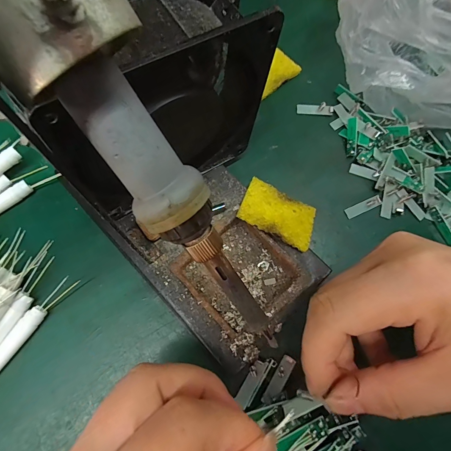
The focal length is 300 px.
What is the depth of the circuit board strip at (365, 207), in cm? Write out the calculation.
Edges: (346, 215), (380, 199)
True size ≈ 3.1 cm
Size in the image = √((380 − 346)² + (215 − 199)²) = 38 px
Distance = focal length × true size / size in the image = 300 × 3.1 / 38 = 24.5 cm
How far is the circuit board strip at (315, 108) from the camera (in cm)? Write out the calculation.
Edges: (296, 107), (334, 109)
True size ≈ 3.4 cm
Size in the image = √((334 − 296)² + (109 − 107)²) = 38 px
Distance = focal length × true size / size in the image = 300 × 3.4 / 38 = 26.8 cm
